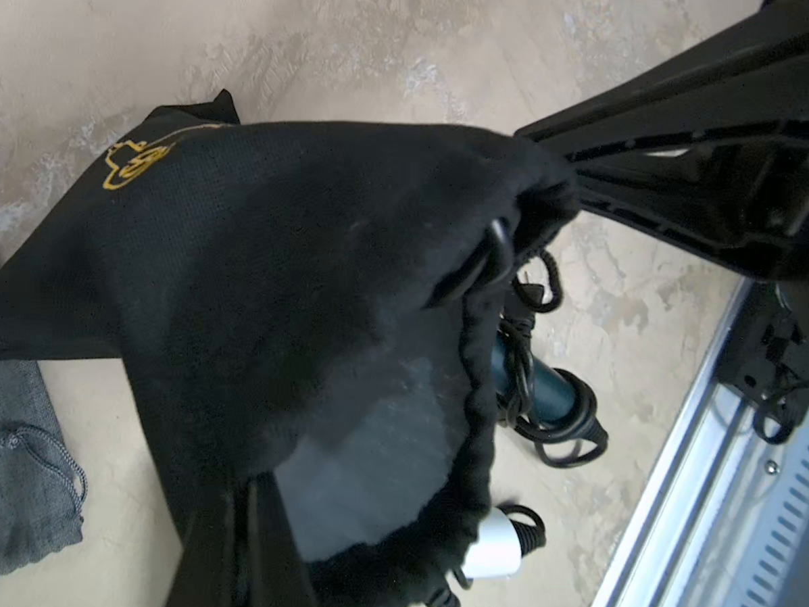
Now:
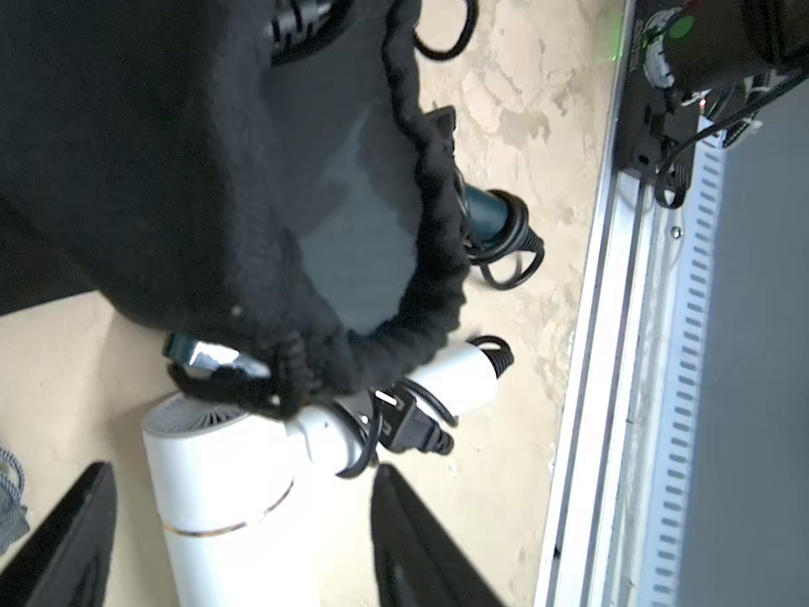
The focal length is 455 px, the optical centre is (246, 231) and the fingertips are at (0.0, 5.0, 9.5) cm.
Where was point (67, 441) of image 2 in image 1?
[125, 470]
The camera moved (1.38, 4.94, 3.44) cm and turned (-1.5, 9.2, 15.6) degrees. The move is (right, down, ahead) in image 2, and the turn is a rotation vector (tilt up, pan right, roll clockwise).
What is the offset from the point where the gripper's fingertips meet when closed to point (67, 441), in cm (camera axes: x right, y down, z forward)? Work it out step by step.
In image 1: (125, 470)
Lens distortion: small
Corrected for the turn = (125, 470) rotated by (1.5, -9.2, -15.6) degrees = (117, 500)
Shift in y = 500 - 441 = 59 px
Pixels from centre = 500 - 231 = 269 px
Depth = (focal length * move down - pixels from centre * move ahead) / shift = (455 * 4.94 - 269 * 3.44) / 59 = (2247.7 - 925.36) / 59 = 1322.34 / 59 = 22.4 cm
Right of the camera: about -8.8 cm
Down from the camera: about 9.7 cm
From the fingertips = (right, down, depth) - fingertips = (-8.8, 9.7, 22.4) - (0.0, 5.0, 9.5) = (-8.8, 4.7, 12.9) cm
Is that point where the fingertips would close? no
